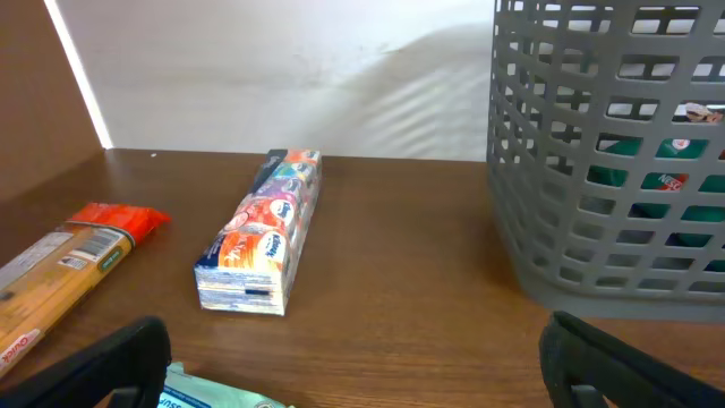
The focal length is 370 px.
In the gripper's frame, the pale green wipes packet @ (193, 391)'s up/down displacement from the approach line is 13 cm down.
The approach-axis offset between the TCP and the pale green wipes packet @ (193, 391) is 8 cm.
In the gripper's forward direction, the gap from the tips to the long orange-ended packet @ (61, 266) measures 20 cm.
With respect to the fingers, the pale green wipes packet @ (193, 391) is located on the left.
